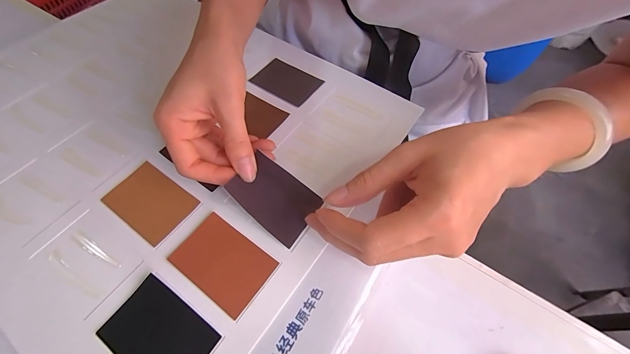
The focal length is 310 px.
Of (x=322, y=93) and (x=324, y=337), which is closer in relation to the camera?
(x=324, y=337)

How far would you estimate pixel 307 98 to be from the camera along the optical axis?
317mm

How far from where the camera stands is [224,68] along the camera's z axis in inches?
8.83

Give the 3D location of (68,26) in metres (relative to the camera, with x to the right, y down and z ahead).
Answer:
(-0.303, -0.185, 0.362)

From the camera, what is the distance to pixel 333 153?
284mm

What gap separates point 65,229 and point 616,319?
1.00 m

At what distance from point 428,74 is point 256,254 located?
10.47 inches

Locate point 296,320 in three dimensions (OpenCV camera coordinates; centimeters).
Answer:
(-1.3, 9.7, 21.4)

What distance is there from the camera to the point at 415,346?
23.5cm

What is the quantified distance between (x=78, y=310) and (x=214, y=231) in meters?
0.10

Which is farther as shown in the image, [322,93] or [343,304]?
[322,93]

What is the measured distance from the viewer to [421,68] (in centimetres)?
34.3

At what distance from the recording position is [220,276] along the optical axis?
0.731 ft

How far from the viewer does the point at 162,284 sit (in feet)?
0.71

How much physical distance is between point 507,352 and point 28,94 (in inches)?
19.29

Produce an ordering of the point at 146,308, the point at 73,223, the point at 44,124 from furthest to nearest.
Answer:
the point at 44,124 → the point at 73,223 → the point at 146,308

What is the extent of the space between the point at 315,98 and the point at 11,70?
1.085 ft

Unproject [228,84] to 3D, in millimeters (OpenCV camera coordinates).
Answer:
(-64, -68, 225)

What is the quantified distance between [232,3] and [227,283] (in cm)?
22.1

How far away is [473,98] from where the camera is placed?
1.300 ft

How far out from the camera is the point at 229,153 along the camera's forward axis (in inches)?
9.20

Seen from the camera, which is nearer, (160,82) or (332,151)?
(332,151)

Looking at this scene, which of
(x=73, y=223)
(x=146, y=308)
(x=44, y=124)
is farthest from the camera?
(x=44, y=124)
